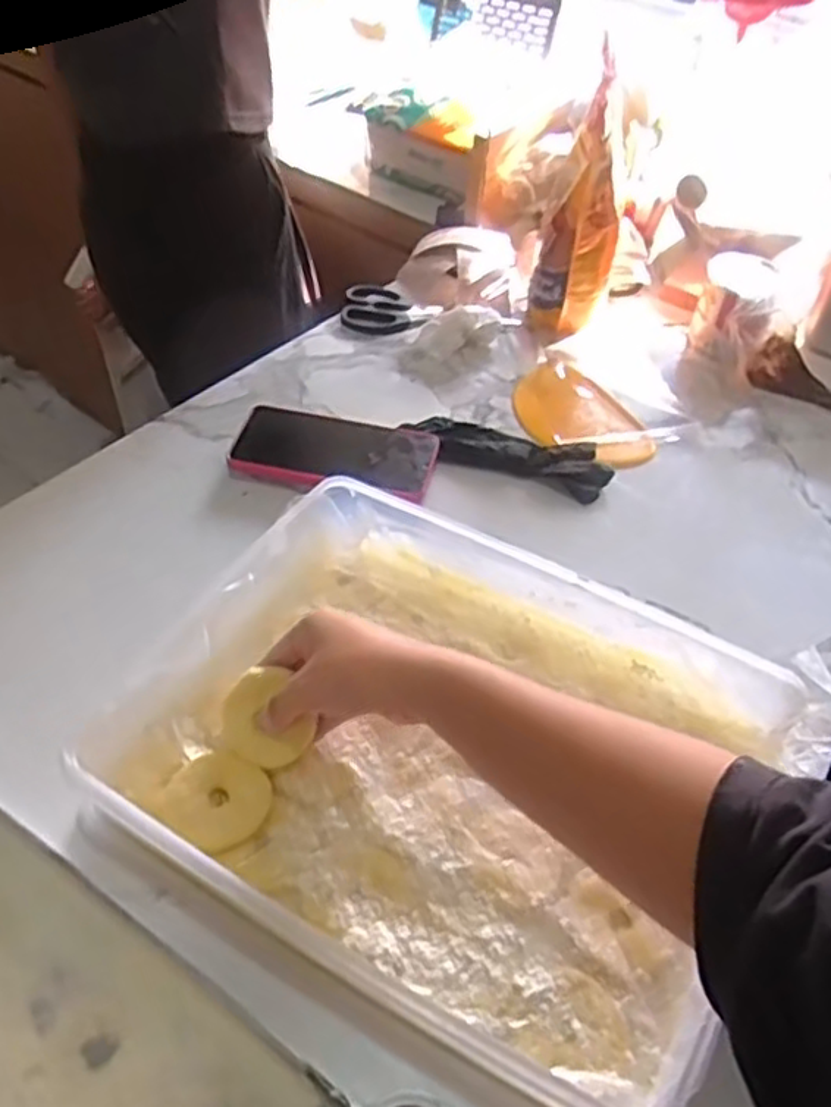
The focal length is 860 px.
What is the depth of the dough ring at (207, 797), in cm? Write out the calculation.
Endpoints: (177, 770), (259, 830)
Actual size ≈ 6.0 cm
Size in the image = √((259 − 177)² + (830 − 770)²) = 102 px
Depth = focal length × actual size ÷ size in the image = 860 × 6.0 ÷ 102 = 50.6 cm
